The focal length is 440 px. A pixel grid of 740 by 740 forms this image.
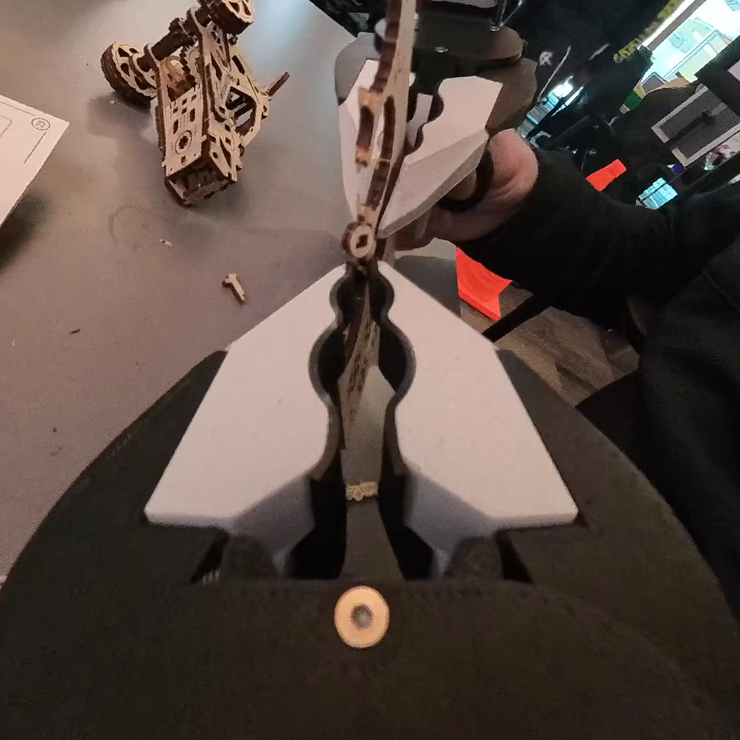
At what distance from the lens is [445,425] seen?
0.261ft

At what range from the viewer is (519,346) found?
187.9 cm

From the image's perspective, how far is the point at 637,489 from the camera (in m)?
0.07

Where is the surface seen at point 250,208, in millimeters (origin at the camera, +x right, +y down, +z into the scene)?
(-74, -101, 259)

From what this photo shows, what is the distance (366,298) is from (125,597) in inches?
3.88

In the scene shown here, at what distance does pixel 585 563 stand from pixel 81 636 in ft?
0.20

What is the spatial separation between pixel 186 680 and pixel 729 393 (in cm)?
25.7

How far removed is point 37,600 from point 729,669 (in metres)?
0.08

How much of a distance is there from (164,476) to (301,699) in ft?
0.12

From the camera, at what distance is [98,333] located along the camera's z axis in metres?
0.17

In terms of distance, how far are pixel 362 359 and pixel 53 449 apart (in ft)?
0.35

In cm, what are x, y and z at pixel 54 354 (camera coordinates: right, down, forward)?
(-11.6, -0.7, 16.1)

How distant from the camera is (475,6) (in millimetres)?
199

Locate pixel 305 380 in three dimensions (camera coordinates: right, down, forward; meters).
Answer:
(-0.013, 0.001, 0.088)

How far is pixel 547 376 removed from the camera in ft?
6.18

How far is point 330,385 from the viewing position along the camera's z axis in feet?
0.35

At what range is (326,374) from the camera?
0.331 ft

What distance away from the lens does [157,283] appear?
0.653ft
